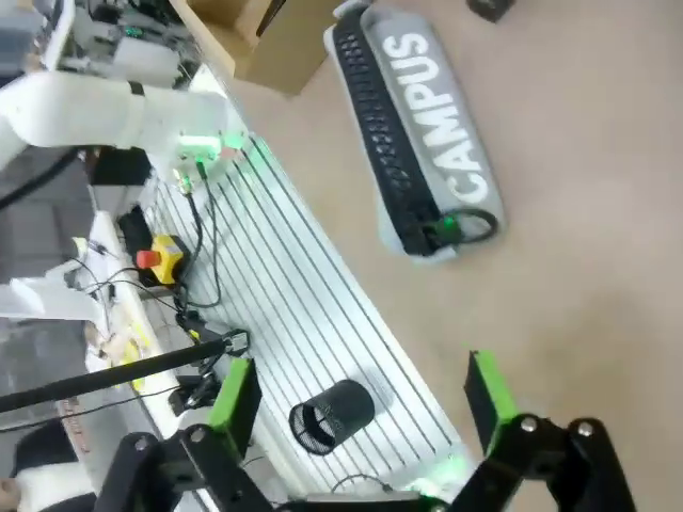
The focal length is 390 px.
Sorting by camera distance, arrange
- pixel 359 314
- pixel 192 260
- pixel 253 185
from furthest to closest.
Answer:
pixel 192 260
pixel 253 185
pixel 359 314

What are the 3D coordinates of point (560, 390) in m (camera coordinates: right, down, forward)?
(0.175, 0.103, 0.261)

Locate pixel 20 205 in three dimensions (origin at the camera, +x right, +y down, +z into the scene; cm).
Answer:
(-280.6, -50.4, 249.6)

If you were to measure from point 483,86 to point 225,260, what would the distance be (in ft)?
1.830

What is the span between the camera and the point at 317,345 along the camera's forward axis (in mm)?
589

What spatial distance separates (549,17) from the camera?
23.2cm

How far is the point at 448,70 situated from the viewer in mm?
274

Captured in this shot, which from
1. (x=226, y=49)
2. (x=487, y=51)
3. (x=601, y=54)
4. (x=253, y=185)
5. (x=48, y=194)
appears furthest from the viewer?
(x=48, y=194)

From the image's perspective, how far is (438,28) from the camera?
0.944 feet

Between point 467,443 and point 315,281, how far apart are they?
34.0 centimetres

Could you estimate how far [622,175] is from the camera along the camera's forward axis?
0.221 metres

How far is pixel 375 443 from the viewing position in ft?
1.750

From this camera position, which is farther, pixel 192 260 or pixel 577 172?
pixel 192 260

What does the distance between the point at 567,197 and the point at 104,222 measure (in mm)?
952

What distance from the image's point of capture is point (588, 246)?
0.796ft

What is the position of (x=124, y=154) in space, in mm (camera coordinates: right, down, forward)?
(-1199, -600, 1827)

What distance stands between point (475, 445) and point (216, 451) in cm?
29.2

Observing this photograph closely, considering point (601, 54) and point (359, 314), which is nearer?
point (601, 54)

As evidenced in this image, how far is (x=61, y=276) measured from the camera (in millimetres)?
780

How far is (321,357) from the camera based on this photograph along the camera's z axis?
0.586 meters

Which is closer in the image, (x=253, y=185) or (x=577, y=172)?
(x=577, y=172)

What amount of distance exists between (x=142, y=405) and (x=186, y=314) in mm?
270

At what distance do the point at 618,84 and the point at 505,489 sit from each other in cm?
28.7
